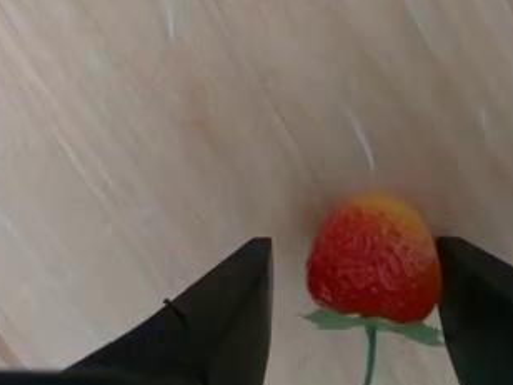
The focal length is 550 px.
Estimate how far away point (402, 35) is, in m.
0.105
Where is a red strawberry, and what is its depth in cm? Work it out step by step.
Position in the image: (373, 277)
Edge pixels: (314, 245), (438, 266)
Apparent size = √((438 − 314)² + (266 − 245)²) = 126 px
Physical size ≈ 2.4 cm
Distance = focal length × physical size ÷ apparent size = 550 × 2.4 ÷ 126 = 10.5 cm
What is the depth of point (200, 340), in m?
0.065
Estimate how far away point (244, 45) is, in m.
0.111
